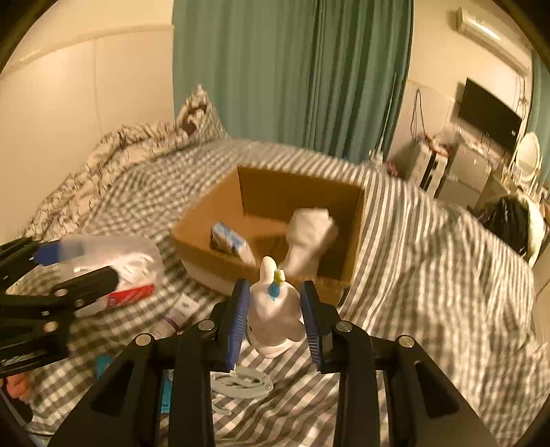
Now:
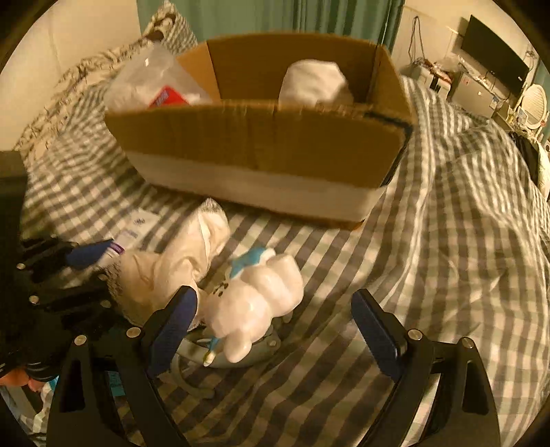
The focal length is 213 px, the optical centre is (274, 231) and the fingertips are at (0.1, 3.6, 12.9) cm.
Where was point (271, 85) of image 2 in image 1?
[282, 208]
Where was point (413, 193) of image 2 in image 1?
[368, 303]
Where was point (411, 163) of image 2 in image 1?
[374, 278]
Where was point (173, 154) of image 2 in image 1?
[220, 276]
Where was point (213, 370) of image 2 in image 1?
[232, 400]
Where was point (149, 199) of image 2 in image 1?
[190, 289]
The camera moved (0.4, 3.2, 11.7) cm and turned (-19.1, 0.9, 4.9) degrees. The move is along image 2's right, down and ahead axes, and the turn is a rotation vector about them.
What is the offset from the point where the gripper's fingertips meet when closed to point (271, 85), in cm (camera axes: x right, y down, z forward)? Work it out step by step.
In image 1: (282, 208)
Lens distortion: too large to triangulate
Depth by eye ≈ 23.7 cm
Right of the camera ≈ -0.5 cm
Down from the camera ≈ -19.6 cm
From the fingertips = (right, down, depth) − fingertips = (-0.5, -19.6, 23.7) − (0.1, 3.6, 12.9) = (-0.6, -23.2, 10.8) cm
Between the fingers? no
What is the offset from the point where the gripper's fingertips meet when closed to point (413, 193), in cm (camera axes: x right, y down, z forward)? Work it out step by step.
In image 1: (368, 303)
Lens distortion: too large to triangulate
Depth by eye ≈ 16.1 cm
Right of the camera ≈ 12.6 cm
Down from the camera ≈ -3.5 cm
From the fingertips = (right, down, depth) − fingertips = (12.6, -3.5, 16.1) − (0.1, 3.6, 12.9) = (12.5, -7.1, 3.2) cm
Between the fingers? no
